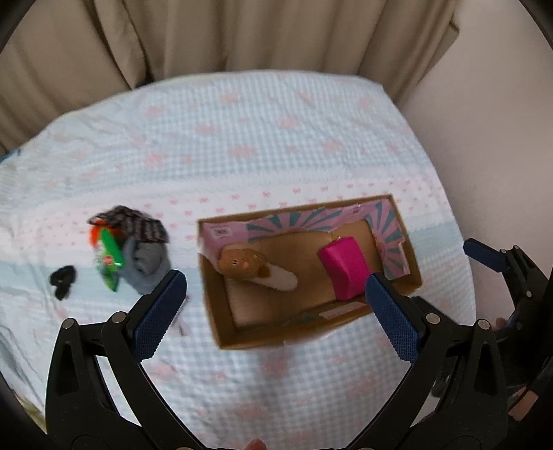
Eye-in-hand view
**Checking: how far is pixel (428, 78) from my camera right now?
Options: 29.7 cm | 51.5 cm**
51.5 cm

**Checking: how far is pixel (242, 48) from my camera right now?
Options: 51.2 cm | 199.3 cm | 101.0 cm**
51.2 cm

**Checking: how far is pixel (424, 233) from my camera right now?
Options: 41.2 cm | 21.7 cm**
41.2 cm

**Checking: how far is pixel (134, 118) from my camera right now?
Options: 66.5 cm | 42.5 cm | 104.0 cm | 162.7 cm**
42.5 cm

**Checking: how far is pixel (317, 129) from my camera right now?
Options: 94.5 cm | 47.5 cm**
47.5 cm

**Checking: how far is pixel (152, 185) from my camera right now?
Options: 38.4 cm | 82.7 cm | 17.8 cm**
38.4 cm

